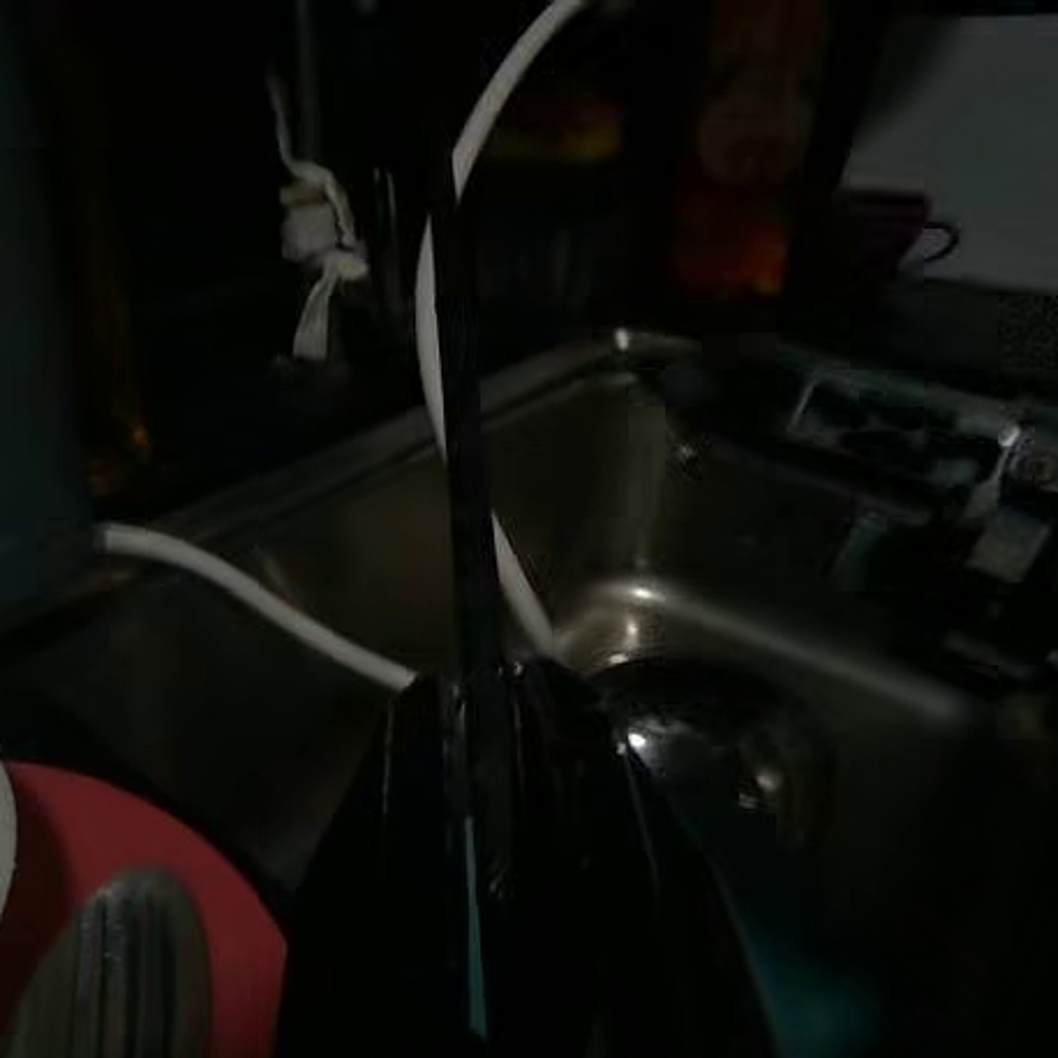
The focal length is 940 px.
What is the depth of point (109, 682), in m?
0.378
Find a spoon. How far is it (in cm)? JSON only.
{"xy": [105, 994], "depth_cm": 19.1}
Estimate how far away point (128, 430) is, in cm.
41.9
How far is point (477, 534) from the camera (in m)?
0.116
